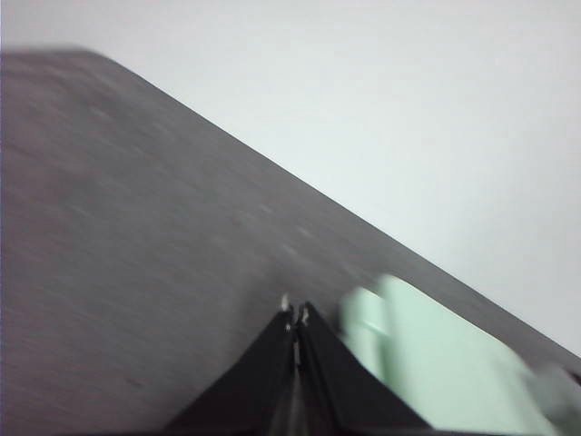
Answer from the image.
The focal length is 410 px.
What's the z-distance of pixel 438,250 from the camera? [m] 0.782 m.
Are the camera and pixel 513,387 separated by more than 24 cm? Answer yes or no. Yes.
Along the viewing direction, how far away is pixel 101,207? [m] 0.357 m.
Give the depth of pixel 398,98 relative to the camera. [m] 0.667 m.
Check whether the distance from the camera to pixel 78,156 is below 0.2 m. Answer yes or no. No.
